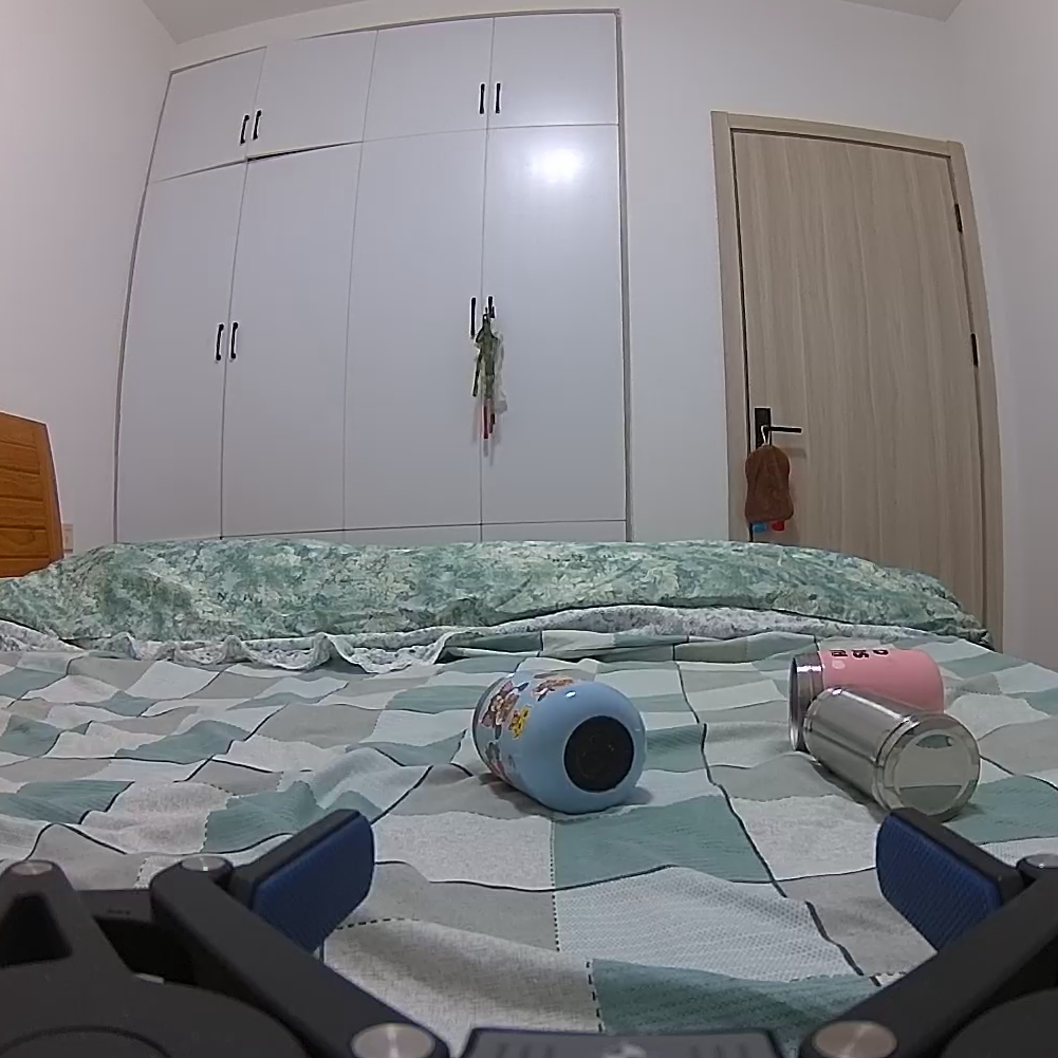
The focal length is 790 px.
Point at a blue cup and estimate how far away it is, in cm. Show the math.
Pixel: (562, 746)
Endpoints: (524, 795), (597, 680)
Span in the image = √((597 − 524)² + (795 − 680)²) = 136 px
Real span ≈ 8.1 cm
Distance = focal length × real span ÷ span in the image = 790 × 8.1 ÷ 136 = 47.1 cm
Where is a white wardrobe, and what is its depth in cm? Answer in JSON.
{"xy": [377, 286], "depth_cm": 223.3}
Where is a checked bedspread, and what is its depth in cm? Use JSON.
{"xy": [652, 899], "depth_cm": 32.0}
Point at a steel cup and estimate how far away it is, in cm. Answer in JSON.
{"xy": [885, 752], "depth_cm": 41.0}
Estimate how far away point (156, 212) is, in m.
2.156
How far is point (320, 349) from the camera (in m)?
2.238
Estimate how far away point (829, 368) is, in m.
2.325
